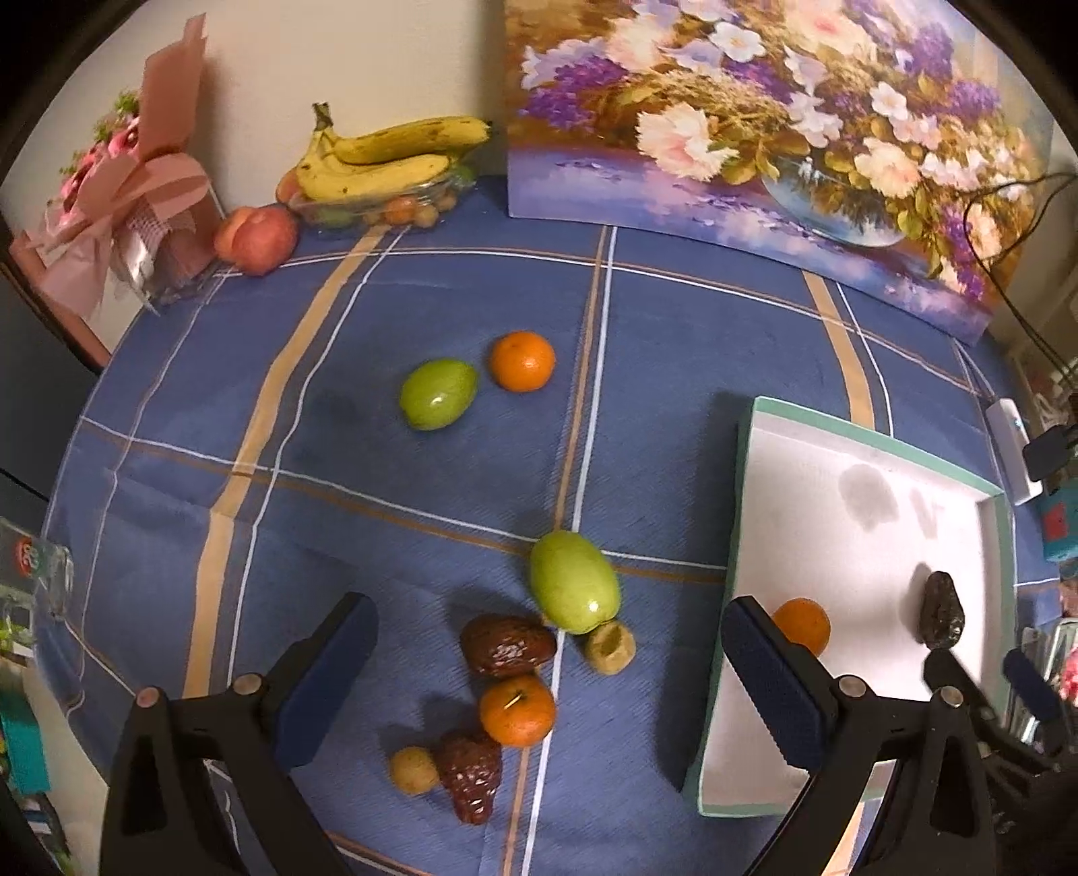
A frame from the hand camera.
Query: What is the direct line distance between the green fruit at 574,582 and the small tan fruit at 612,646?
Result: 37 mm
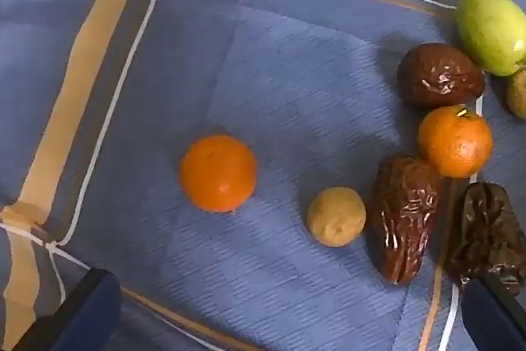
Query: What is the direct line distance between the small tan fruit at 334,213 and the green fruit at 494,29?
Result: 119 mm
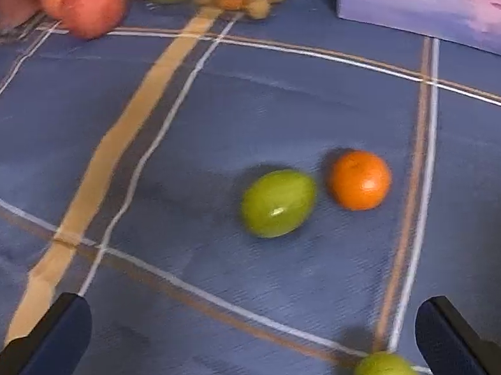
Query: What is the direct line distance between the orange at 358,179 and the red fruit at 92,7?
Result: 320 mm
